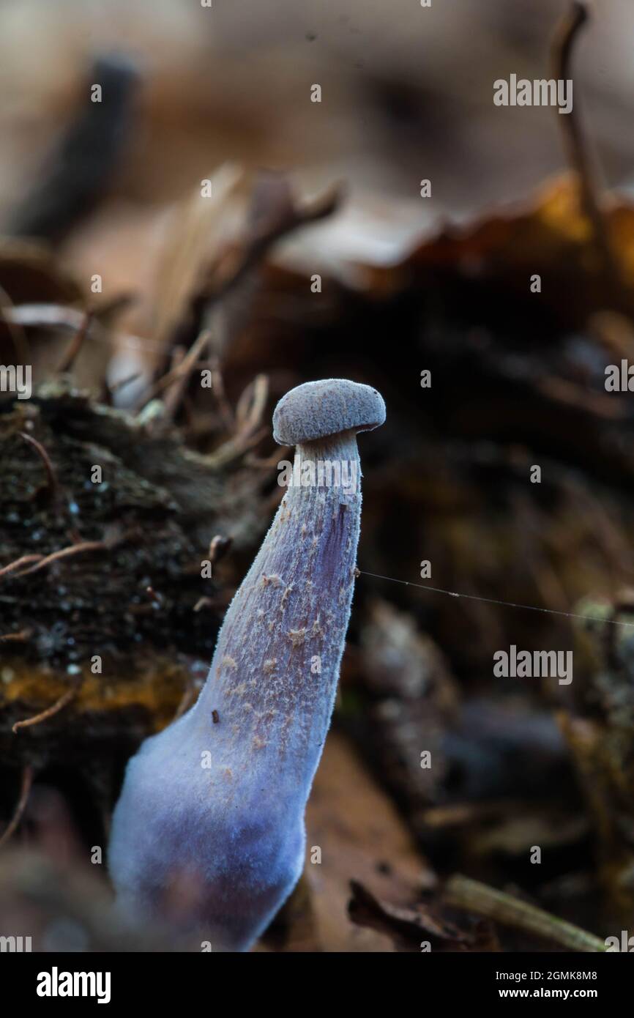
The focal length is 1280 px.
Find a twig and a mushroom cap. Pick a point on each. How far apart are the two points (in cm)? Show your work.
Twig: pixel (518, 914), depth ≈ 15.3 cm
Mushroom cap: pixel (326, 410), depth ≈ 12.8 cm
Offset in the image plane ≈ 6.2 cm
Depth offset = 15.3 - 12.8 = 2.5 cm
Distance = √(offset in the image plane² + depth offset²) = √(6.2² + 2.5²) = 6.7 cm
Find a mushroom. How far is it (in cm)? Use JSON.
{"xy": [255, 701], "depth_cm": 13.4}
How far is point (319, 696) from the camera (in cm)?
13.5
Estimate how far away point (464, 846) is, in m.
0.177
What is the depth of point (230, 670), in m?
0.135
